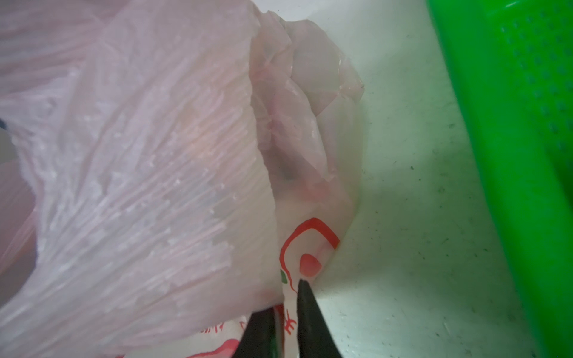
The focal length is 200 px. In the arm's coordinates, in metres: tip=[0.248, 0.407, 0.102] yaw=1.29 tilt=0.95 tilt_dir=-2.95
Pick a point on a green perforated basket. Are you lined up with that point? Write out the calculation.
Green perforated basket: at (506, 41)
Going straight down, the gripper lands at: (343, 273)
Offset right in the image ≈ 0.135 m
Offset up in the image ≈ 0.147 m
Image right, in the arm's axes = (cos(yaw), sin(yaw)) = (cos(1.29), sin(1.29)) = (0.277, 0.961)
Image up, in the arm's axes = (-sin(yaw), cos(yaw)) = (-0.961, 0.277)
Move = offset right × image right + offset up × image up = 0.135 × (0.277, 0.961) + 0.147 × (-0.961, 0.277) = (-0.104, 0.170) m
New position = tip + move = (0.248, 0.407) + (-0.104, 0.170) = (0.144, 0.577) m
Length of the move = √((-0.104)² + 0.170²) = 0.199 m
Lined up (within 0.02 m)? 0.199 ≥ 0.02, so no
